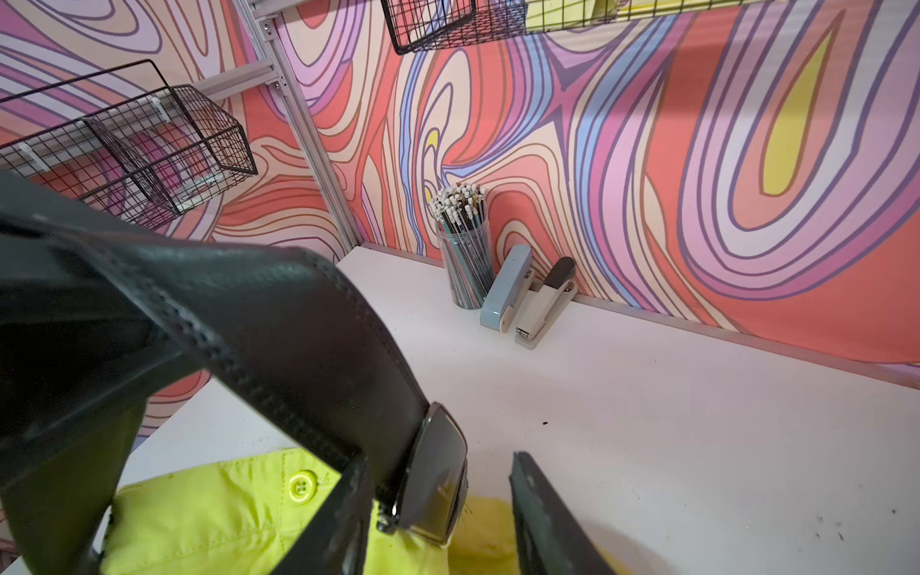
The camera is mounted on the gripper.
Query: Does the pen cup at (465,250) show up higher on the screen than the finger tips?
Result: Yes.
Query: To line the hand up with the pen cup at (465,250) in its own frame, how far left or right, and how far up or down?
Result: Right by 2.7 cm; down by 8.7 cm.
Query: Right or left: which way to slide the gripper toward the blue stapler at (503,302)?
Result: Right.
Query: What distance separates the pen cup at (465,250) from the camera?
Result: 49.9 cm.
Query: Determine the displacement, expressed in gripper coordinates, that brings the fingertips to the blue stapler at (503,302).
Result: Right by 8.8 cm; down by 15.8 cm; forward by 38.0 cm.
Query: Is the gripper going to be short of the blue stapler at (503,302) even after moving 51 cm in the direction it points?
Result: No.
